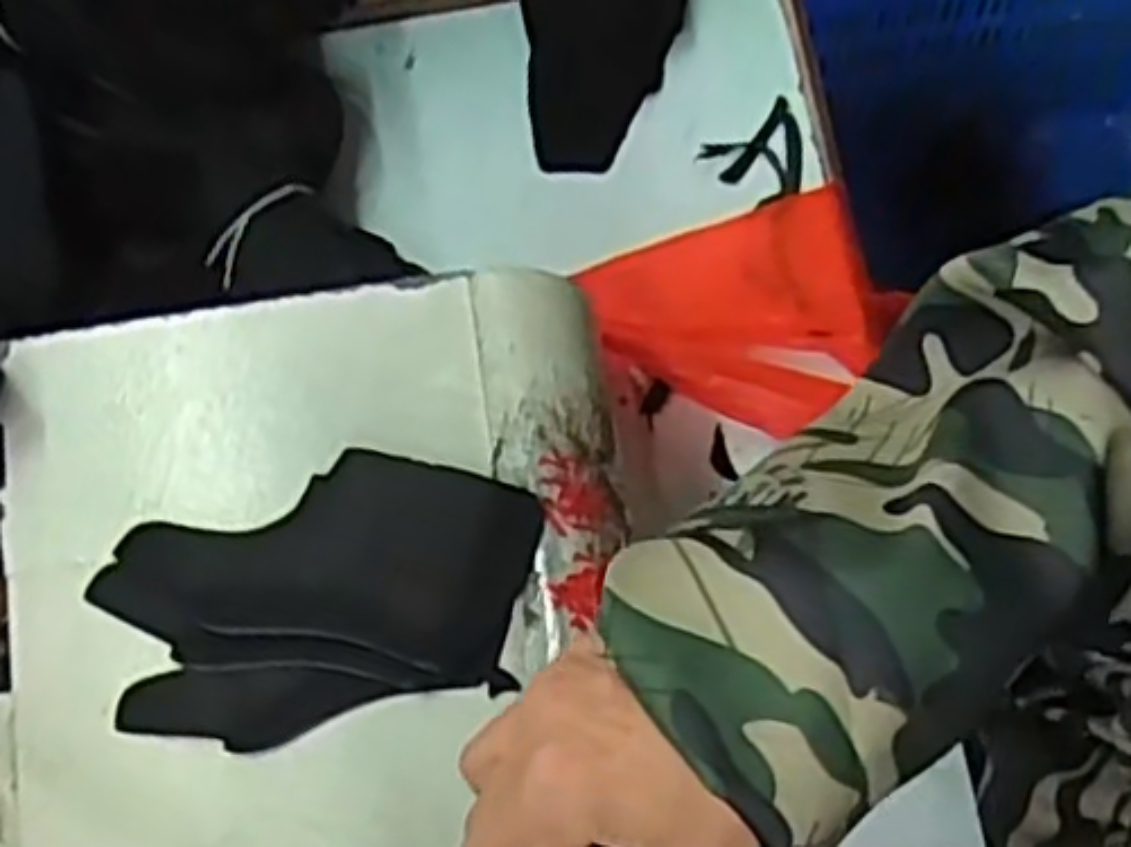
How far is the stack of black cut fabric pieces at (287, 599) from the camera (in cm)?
45.6
